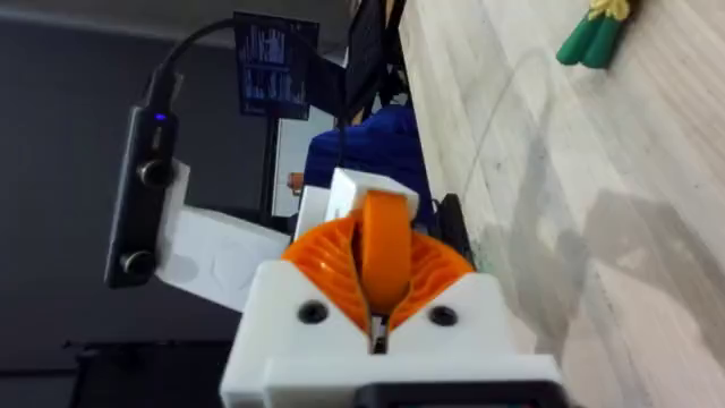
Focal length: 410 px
1. Which one's further back, the point at [250, 184] or the point at [381, 112]?
The point at [250, 184].
2. Depth comparison between the point at [145, 313] and the point at [230, 118]: which is farther?
The point at [230, 118].
3. i need the depth for the point at [510, 110]
~0.384 meters.
4. How much distance separates the camera from the point at [13, 101]?
~1.358 meters.
5. Where along the depth axis is the point at [437, 43], counting from the camera?
~0.588 meters.
6. Tell me the distance between the point at [510, 110] and the point at [230, 118].
~1.358 meters.
7. The point at [381, 112] is how far from the point at [13, 101]?
~1.228 meters.
